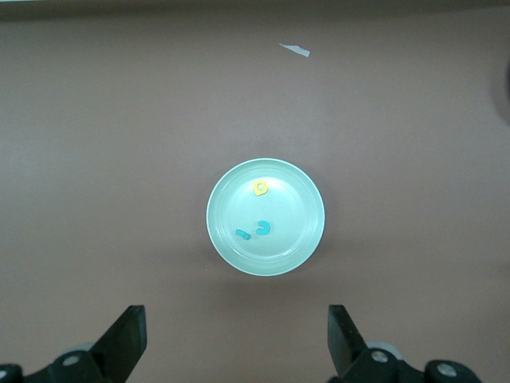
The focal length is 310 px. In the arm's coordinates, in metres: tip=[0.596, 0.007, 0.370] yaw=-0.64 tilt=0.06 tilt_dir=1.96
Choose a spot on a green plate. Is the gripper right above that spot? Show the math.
Green plate: at (264, 207)
Going straight down, the gripper lands at: (262, 218)
Offset right in the picture ≈ 0.004 m
Offset up in the picture ≈ 0.019 m
Picture right, in the arm's axes = (cos(yaw), sin(yaw)) = (cos(-0.64), sin(-0.64)) = (0.802, -0.597)
Picture up, in the arm's axes = (-sin(yaw), cos(yaw)) = (0.597, 0.802)
Move = offset right × picture right + offset up × picture up = 0.004 × (0.802, -0.597) + 0.019 × (0.597, 0.802) = (0.015, 0.013) m
Goal = tip + move = (0.596, 0.007) + (0.015, 0.013) = (0.611, 0.020) m
Distance to move = √(0.015² + 0.013²) = 0.01985 m
Lined up (within 0.02 m)? 0.01985 < 0.02, so yes
